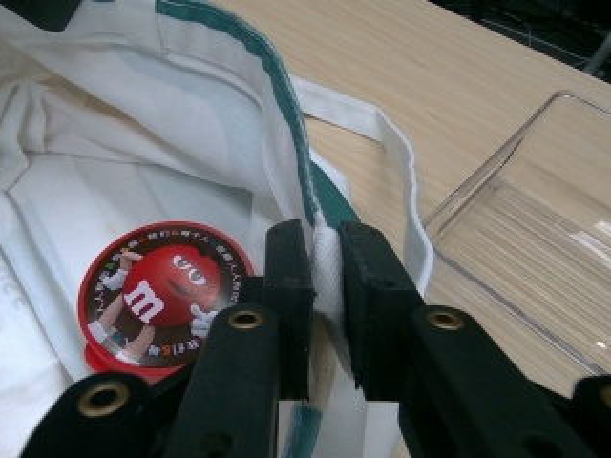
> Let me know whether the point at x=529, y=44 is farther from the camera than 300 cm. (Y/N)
N
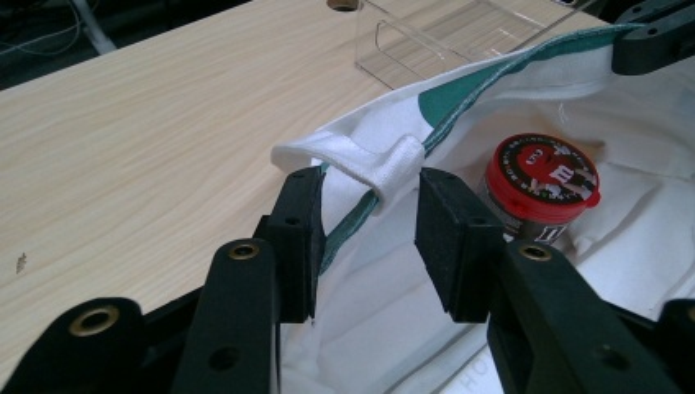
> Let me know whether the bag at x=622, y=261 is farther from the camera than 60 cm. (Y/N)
N
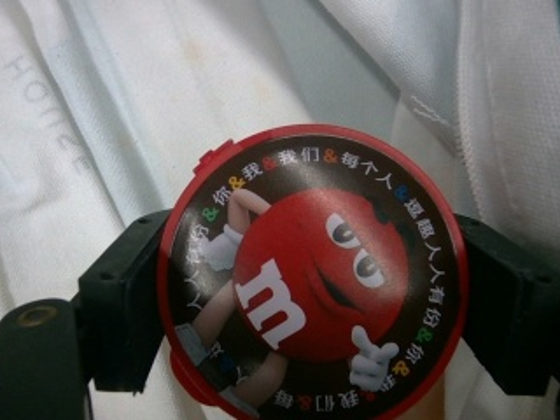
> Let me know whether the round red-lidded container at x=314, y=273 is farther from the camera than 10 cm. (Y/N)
N
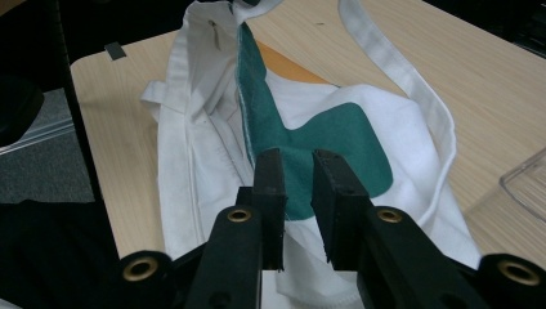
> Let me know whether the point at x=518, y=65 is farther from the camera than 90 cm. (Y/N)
N
